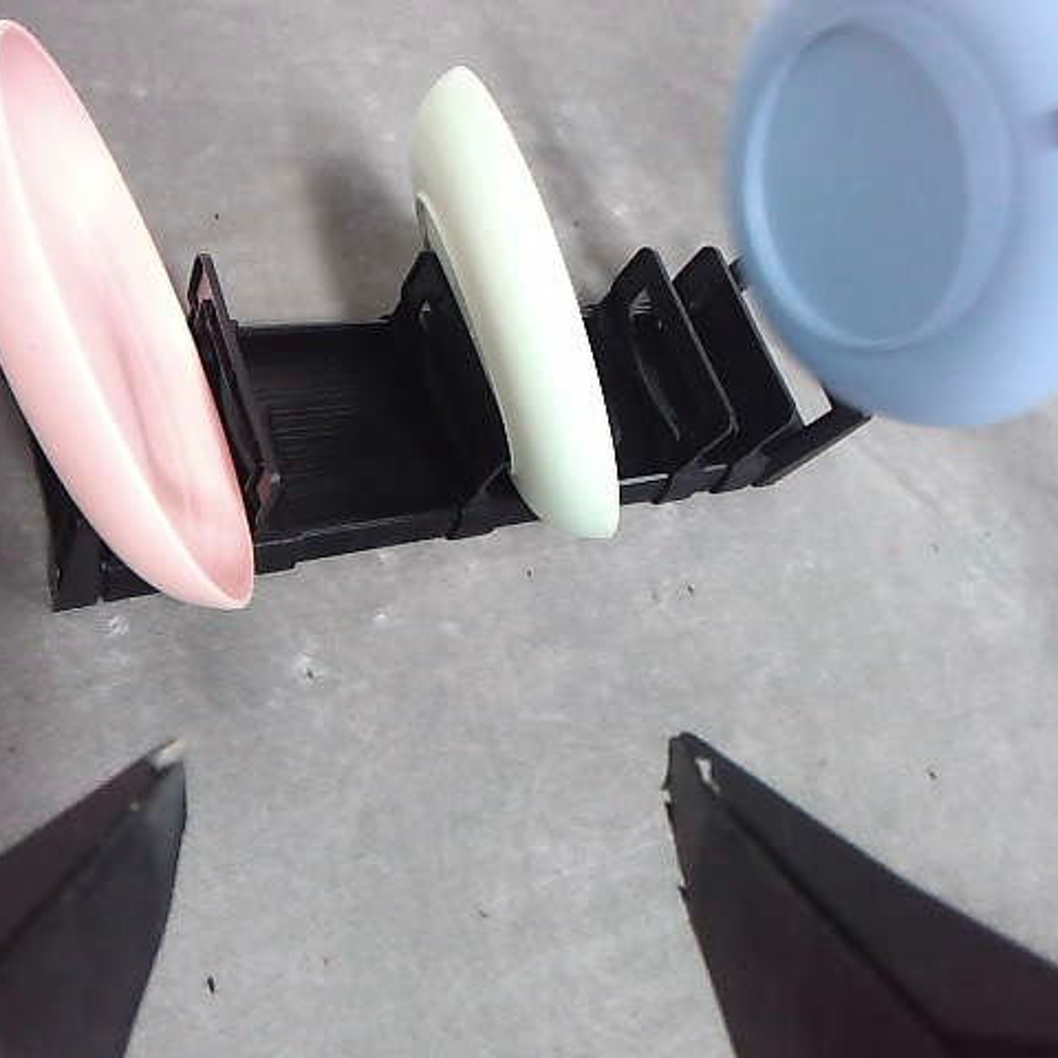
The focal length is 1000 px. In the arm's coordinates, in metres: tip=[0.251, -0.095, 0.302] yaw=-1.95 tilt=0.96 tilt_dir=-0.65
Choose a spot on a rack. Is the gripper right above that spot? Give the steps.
Rack: pixel (371, 422)
Spot straight below the gripper: (145, 1023)
Offset right in the image ≈ 0.067 m
Offset up in the image ≈ 0.264 m
Image right, in the arm's axes = (cos(yaw), sin(yaw)) = (cos(-1.95), sin(-1.95)) = (-0.370, -0.929)
Image up, in the arm's axes = (-sin(yaw), cos(yaw)) = (0.929, -0.370)
Move = offset right * image right + offset up * image up = 0.067 * (-0.370, -0.929) + 0.264 * (0.929, -0.370) = (0.220, -0.160) m
Goal = tip + move = (0.251, -0.095) + (0.220, -0.160) = (0.471, -0.255) m
Distance to move = sqrt(0.220^2 + (-0.160)^2) = 0.272 m
Lined up (within 0.02 m)? 0.272 >= 0.02, so no
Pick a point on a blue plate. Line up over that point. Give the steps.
Blue plate: pixel (920, 210)
Spot straight below the gripper: (145, 1023)
Offset right in the image ≈ 0.214 m
Offset up in the image ≈ 0.253 m
Image right, in the arm's axes = (cos(yaw), sin(yaw)) = (cos(-1.95), sin(-1.95)) = (-0.370, -0.929)
Image up, in the arm's axes = (-sin(yaw), cos(yaw)) = (0.929, -0.370)
Move = offset right * image right + offset up * image up = 0.214 * (-0.370, -0.929) + 0.253 * (0.929, -0.370) = (0.156, -0.292) m
Goal = tip + move = (0.251, -0.095) + (0.156, -0.292) = (0.407, -0.387) m
Distance to move = sqrt(0.156^2 + (-0.292)^2) = 0.331 m
Lined up already (within 0.02 m)? 0.331 >= 0.02, so no
